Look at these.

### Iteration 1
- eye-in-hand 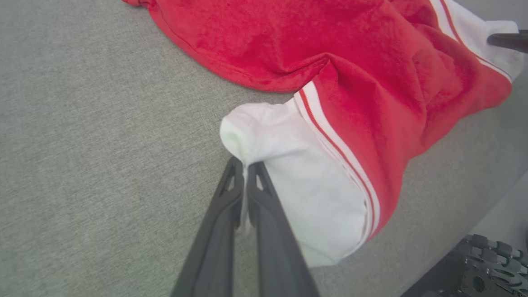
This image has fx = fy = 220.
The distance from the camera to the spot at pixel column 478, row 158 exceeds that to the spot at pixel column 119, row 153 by 6.2 centimeters.
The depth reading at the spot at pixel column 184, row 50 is 18.5 centimeters.
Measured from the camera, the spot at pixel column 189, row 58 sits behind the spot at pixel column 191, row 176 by 3.0 centimeters.
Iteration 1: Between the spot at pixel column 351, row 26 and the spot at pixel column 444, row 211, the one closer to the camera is the spot at pixel column 351, row 26.

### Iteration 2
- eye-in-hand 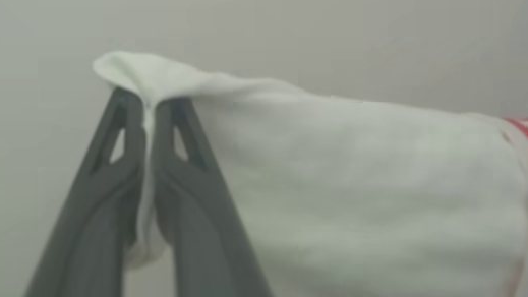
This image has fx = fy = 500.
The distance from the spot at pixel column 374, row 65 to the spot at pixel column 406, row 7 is 5.6 centimeters.
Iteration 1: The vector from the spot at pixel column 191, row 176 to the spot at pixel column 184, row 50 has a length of 10.9 centimeters.
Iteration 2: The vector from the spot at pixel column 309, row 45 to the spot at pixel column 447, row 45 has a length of 12.2 centimeters.
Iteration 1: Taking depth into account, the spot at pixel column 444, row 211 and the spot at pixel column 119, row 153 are 27.4 centimeters apart.
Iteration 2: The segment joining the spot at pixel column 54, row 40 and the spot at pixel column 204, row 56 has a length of 12.7 centimeters.
